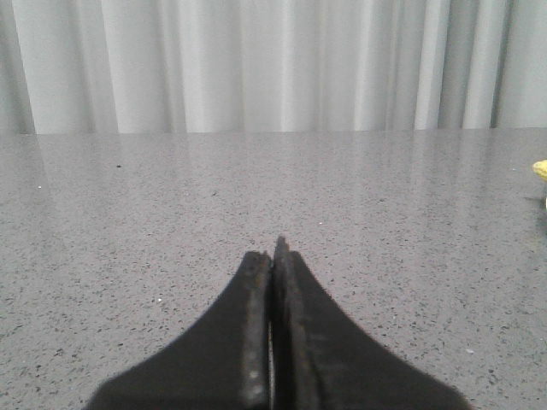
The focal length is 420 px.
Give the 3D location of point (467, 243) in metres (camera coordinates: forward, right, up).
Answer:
(0.346, 0.159, -0.047)

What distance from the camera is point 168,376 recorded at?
0.201 feet

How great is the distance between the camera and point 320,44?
2.313 ft

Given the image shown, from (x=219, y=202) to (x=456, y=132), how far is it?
473 millimetres

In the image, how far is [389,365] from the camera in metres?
0.067

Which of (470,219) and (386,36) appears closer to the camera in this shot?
(470,219)

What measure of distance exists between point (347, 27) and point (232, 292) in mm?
675

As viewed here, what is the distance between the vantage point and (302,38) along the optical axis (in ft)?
2.291

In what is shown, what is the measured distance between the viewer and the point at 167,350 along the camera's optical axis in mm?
69

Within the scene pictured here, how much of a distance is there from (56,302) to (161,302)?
2.78 inches

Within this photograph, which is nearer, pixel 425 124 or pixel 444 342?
pixel 444 342

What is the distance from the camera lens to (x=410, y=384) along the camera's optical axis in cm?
6.1

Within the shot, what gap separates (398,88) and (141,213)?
508 millimetres

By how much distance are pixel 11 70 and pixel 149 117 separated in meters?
0.240

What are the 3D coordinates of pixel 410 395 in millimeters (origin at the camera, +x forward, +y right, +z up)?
(58, 19, -29)

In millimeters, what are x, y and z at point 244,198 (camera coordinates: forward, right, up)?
(453, -32, -14)

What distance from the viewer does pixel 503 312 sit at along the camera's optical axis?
0.861 ft

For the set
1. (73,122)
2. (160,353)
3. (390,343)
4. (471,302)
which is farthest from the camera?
(73,122)

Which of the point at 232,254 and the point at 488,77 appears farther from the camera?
the point at 488,77

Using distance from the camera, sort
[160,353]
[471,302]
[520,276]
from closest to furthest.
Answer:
[160,353]
[471,302]
[520,276]

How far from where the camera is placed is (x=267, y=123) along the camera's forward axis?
2.479ft

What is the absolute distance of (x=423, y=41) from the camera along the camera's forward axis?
2.297 ft

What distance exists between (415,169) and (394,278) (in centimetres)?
26.4
